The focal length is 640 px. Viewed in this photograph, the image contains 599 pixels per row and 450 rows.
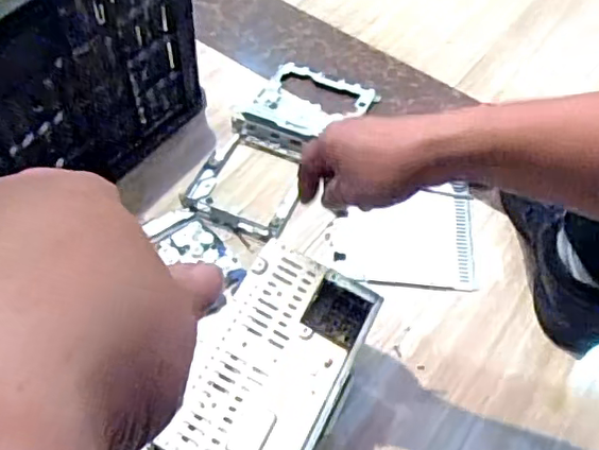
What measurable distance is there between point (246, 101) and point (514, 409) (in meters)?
0.50

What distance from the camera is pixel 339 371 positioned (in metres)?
0.46

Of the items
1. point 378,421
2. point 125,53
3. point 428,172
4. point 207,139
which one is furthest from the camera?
point 207,139

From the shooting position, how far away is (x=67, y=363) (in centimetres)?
9.3

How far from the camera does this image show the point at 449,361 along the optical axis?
674 mm

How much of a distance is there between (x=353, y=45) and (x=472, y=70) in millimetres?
180

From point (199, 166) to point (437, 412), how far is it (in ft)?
1.35

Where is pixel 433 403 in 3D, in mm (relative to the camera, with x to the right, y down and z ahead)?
(137, 182, 647)

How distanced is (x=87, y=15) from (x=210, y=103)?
26.7 cm

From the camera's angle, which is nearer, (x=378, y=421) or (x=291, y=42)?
(x=378, y=421)

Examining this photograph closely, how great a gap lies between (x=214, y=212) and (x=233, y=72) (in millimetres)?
252

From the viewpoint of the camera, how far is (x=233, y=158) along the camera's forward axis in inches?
32.29

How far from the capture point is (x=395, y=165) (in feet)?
1.40

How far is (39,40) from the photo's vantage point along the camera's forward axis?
604 millimetres

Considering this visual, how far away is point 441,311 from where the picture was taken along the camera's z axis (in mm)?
706

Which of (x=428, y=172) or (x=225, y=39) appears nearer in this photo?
(x=428, y=172)

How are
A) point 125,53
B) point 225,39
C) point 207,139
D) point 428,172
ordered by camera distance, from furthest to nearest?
1. point 225,39
2. point 207,139
3. point 125,53
4. point 428,172

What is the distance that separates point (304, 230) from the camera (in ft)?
2.44

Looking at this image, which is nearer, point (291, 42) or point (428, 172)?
point (428, 172)

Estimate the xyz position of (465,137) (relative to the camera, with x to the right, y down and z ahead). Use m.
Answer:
(0.104, -0.055, 0.397)

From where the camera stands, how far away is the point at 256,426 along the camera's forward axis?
44.0 centimetres

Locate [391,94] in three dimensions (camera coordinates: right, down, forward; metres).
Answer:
(0.129, -0.183, 0.895)

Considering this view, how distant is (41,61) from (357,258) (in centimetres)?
39.2
